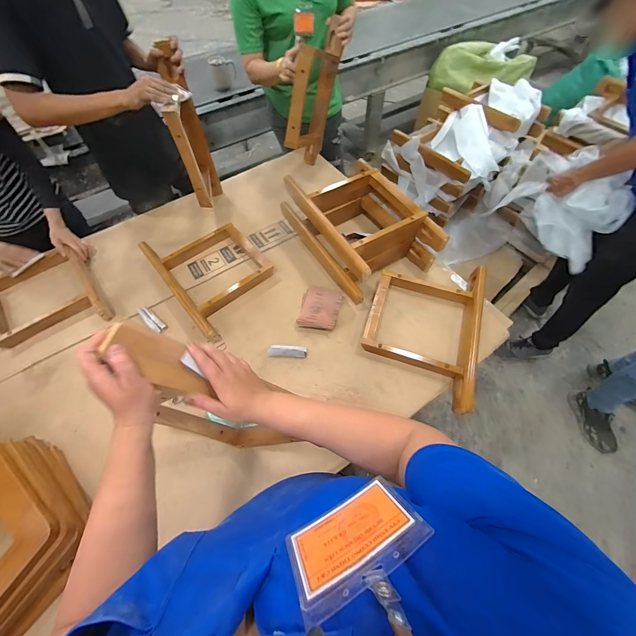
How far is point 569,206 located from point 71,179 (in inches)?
87.29

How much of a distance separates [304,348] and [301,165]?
3.004ft

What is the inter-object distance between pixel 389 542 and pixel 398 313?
80.0cm

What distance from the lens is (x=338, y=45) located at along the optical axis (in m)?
1.086

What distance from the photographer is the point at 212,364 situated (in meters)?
0.447

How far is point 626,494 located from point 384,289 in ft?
4.366

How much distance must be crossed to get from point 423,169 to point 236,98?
106.8 centimetres

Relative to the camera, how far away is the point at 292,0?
104.4cm

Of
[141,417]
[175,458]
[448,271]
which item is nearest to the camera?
[141,417]

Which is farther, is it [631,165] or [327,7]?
[327,7]

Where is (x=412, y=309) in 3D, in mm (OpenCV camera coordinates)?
(306, -28, 948)

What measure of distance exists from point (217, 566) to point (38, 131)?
1.796 metres

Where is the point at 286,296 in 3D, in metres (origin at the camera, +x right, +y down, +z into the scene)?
(-0.108, -0.072, 0.993)

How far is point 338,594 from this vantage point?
0.191 meters

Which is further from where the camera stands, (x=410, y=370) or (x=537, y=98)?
(x=537, y=98)

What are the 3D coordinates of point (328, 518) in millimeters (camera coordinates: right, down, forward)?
(9, 177, 258)

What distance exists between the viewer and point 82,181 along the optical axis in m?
1.502

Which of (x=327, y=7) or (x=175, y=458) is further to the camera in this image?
(x=327, y=7)

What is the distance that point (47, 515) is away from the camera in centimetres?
61.8

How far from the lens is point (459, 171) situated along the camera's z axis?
1395 mm

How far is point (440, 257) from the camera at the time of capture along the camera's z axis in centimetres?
176.8

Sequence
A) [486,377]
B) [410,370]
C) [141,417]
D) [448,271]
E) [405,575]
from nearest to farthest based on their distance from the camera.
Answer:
1. [405,575]
2. [141,417]
3. [410,370]
4. [448,271]
5. [486,377]

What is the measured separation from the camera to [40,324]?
971mm
